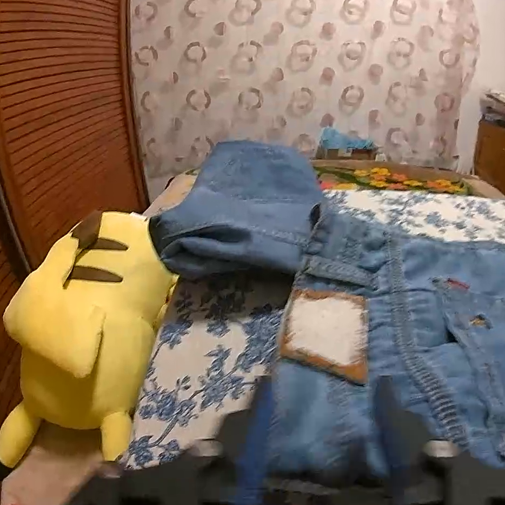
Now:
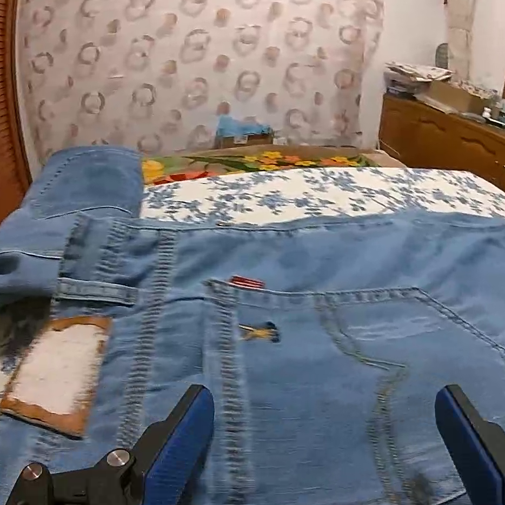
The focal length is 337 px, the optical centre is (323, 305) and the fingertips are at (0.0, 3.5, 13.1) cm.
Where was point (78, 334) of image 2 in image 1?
[335, 305]
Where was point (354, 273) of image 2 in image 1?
out of view
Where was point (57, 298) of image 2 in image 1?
[304, 273]
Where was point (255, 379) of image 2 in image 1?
[489, 350]
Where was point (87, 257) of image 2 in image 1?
[331, 243]
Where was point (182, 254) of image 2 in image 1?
[406, 255]
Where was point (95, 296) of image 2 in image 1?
[344, 277]
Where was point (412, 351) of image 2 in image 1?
out of view
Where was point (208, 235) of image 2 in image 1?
[421, 243]
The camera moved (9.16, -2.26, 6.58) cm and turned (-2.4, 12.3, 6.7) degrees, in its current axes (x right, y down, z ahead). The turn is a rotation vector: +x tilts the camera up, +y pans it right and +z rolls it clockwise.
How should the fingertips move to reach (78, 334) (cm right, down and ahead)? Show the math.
Same point in image 1: (335, 305)
Lens distortion: too large to triangulate
Estimated depth ~ 14.2 cm
Right of the camera ~ -12.9 cm
Down from the camera ~ 1.5 cm
From the fingertips = (right, down, depth) - fingertips = (-12.9, 1.5, 14.2) - (0.0, 3.5, 13.1) = (-12.9, -2.0, 1.1) cm
Would the fingertips close on that exact spot? no
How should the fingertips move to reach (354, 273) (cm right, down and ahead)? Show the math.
Same point in image 1: out of view, so can't triangulate
Estimated depth ~ 21.8 cm
Right of the camera = (x - centre x) * depth / focal length = (354 - 323) * 21.8 / 337 = 2.0 cm
Down from the camera = (y - centre y) * depth / focal length = (273 - 305) * 21.8 / 337 = -2.1 cm
From the fingertips = (right, down, depth) - fingertips = (2.0, -2.1, 21.8) - (0.0, 3.5, 13.1) = (2.0, -5.6, 8.7) cm
Would the fingertips close on that exact spot? no
